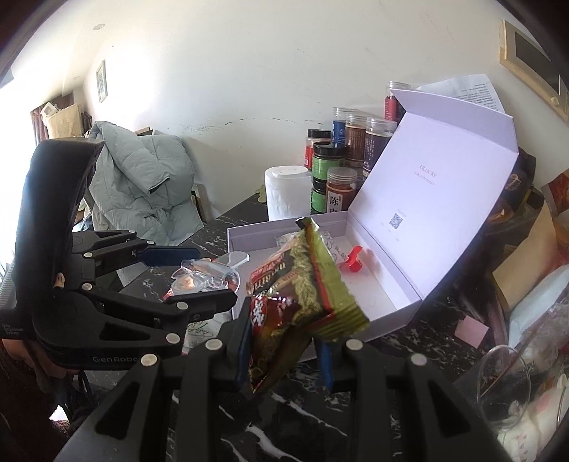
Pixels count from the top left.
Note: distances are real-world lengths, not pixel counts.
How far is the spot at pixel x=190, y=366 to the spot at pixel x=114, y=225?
792mm
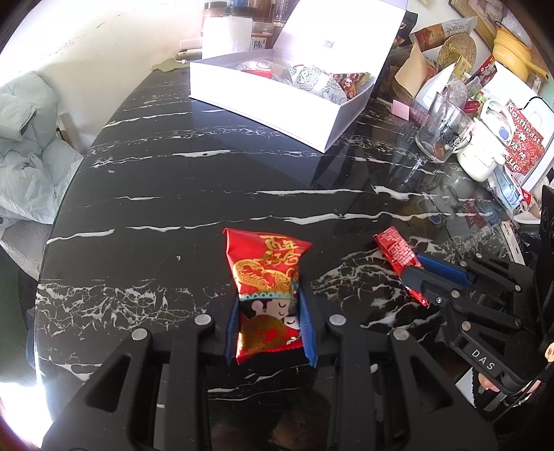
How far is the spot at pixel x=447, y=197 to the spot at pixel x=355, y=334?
287mm
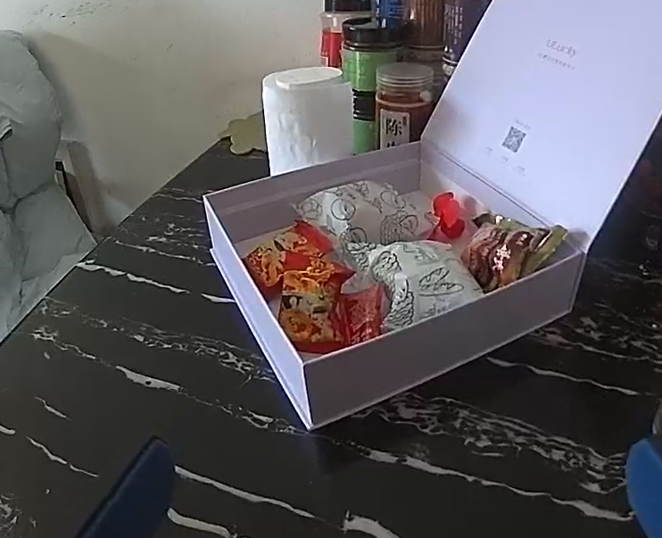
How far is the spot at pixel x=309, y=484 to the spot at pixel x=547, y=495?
140mm
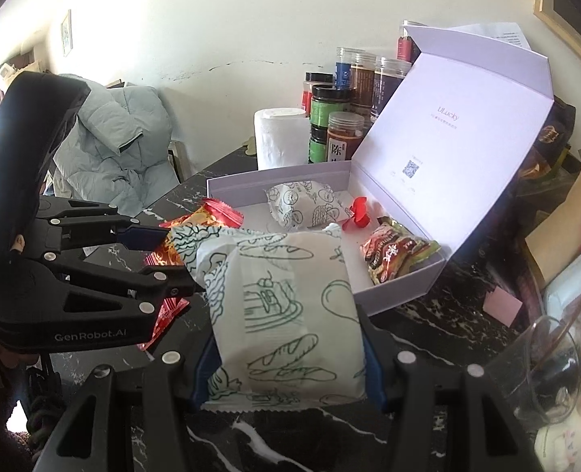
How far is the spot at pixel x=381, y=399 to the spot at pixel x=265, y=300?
53mm
